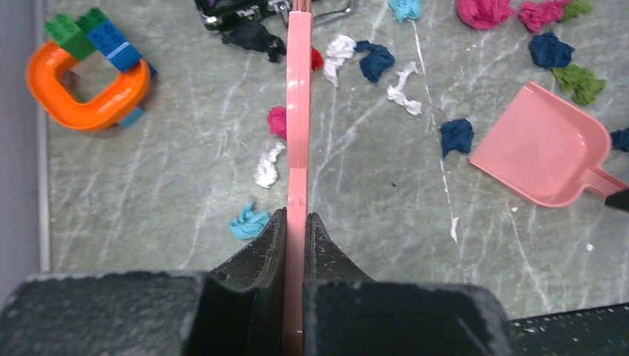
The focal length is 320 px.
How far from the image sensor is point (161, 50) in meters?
0.432

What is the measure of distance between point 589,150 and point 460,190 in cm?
17.9

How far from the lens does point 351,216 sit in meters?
0.407

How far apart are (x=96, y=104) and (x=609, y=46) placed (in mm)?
689

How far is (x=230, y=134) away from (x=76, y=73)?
21.1 centimetres

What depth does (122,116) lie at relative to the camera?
39.2 centimetres

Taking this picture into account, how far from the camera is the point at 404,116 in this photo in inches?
16.82

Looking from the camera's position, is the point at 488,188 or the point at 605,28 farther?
the point at 605,28

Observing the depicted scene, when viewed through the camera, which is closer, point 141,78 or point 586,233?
point 141,78

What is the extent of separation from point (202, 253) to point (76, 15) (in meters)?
0.370

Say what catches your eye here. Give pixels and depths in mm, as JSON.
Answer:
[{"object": "brush", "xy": [299, 112], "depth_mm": 135}, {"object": "white scrap", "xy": [266, 167], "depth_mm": 410}, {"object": "magenta scrap", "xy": [277, 120], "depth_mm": 404}, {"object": "teal scrap", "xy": [248, 221], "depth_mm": 380}]

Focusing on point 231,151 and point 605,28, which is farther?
point 605,28

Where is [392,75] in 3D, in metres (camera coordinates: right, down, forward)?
(0.107, -0.143, 0.435)

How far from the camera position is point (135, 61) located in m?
0.383

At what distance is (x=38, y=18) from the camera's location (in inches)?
17.23

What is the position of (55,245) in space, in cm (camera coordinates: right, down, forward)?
(-32.2, 8.1, 39.4)

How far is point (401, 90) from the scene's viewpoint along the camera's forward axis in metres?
0.430

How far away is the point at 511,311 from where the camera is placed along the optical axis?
396 mm
